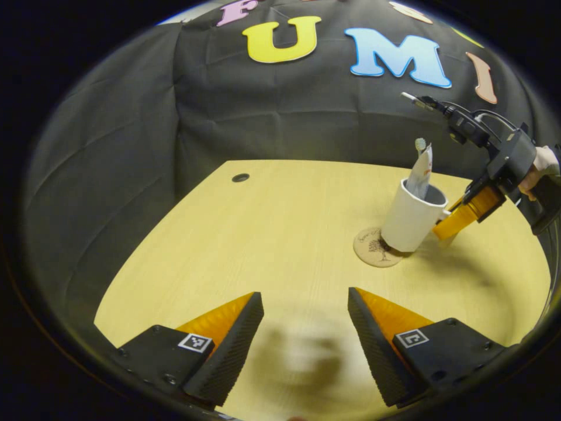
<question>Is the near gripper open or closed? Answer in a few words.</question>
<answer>It is open</answer>
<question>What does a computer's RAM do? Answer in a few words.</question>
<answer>Temporarily stores data in use</answer>
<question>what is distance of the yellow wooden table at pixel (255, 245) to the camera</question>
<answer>36.9 centimeters</answer>
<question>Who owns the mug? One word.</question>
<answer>Unknown</answer>
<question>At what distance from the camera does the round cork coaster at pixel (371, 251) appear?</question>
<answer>31.2 centimeters</answer>
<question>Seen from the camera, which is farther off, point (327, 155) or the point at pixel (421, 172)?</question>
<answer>Point (327, 155)</answer>
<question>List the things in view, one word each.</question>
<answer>Table, mug, coaster, letters, curtain, grippers</answer>
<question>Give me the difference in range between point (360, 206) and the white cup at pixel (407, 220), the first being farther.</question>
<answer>18.4 centimeters</answer>
